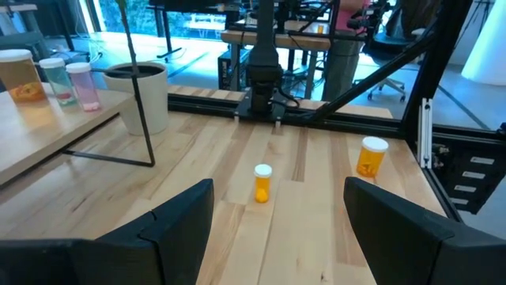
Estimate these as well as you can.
Measured along the approach axis, the fingertips are short of the white cap at (375,143) by 343 mm.
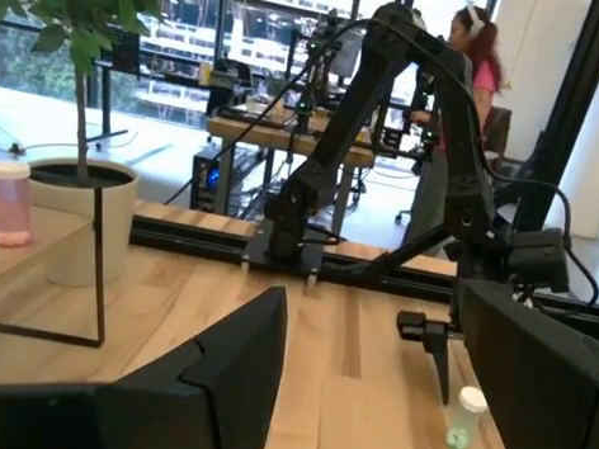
Measured along the approach axis, the fingertips are short of the pink bottle at (8,173) by 191 mm.
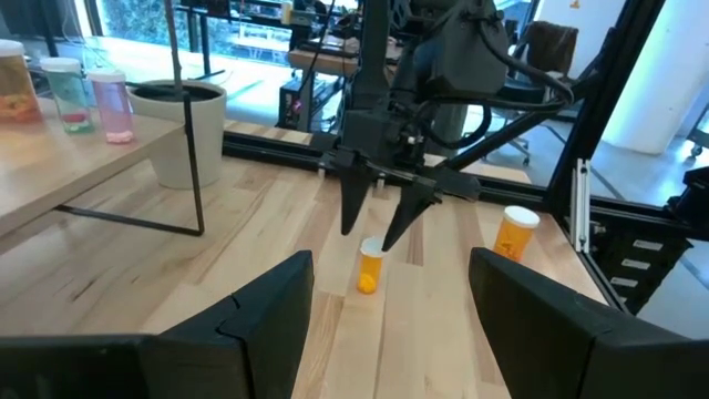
Measured along the approach axis, the fingertips are short of the white cap at (521,216) by 343 mm.
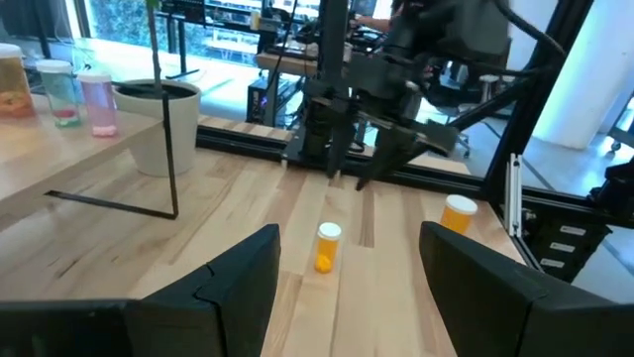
Measured along the approach axis, the fingertips are short of the small bottle at (95,79) by 217 mm.
